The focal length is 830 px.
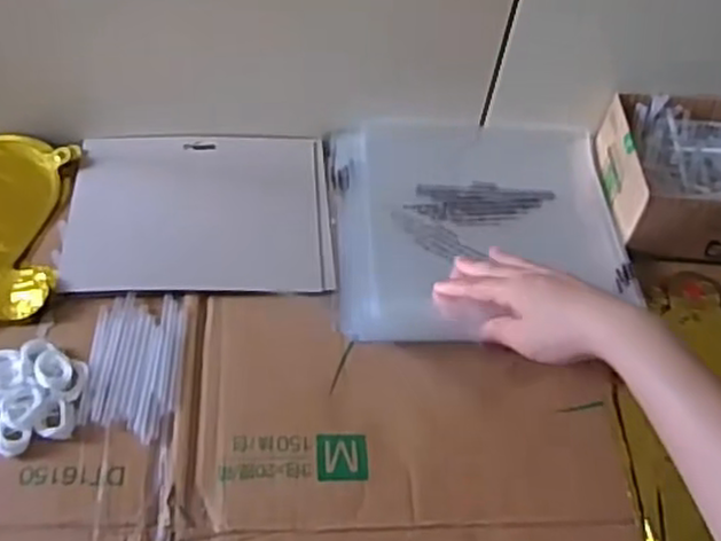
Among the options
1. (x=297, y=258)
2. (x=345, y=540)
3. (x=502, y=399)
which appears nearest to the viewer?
(x=345, y=540)

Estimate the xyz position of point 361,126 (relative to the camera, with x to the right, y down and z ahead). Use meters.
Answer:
(0.001, -0.124, 0.713)

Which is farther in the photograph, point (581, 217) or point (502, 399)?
point (581, 217)

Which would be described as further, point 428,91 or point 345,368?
point 428,91

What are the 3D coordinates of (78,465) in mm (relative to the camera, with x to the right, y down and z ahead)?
(-181, 126, 535)

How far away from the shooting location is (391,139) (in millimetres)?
710

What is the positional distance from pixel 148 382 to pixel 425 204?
0.863ft

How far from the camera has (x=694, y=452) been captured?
461 millimetres

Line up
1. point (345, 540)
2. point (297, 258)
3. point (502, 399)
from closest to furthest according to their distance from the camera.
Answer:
point (345, 540) < point (502, 399) < point (297, 258)

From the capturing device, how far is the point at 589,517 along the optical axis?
1.797 ft

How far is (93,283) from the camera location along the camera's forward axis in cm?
61.0

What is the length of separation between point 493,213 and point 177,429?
30.6 cm

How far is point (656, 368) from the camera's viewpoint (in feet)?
1.59

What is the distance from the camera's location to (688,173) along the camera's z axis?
2.279 feet

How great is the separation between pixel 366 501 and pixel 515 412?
122 millimetres

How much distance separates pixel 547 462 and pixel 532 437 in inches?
0.76

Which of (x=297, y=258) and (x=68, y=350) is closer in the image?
(x=68, y=350)

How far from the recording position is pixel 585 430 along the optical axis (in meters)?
0.58

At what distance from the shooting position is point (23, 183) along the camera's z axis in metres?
0.67

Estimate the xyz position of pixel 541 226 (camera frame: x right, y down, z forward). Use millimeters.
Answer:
(148, -36, 678)

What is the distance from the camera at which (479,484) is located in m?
0.55

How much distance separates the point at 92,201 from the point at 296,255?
17.0cm

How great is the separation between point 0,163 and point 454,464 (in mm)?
432
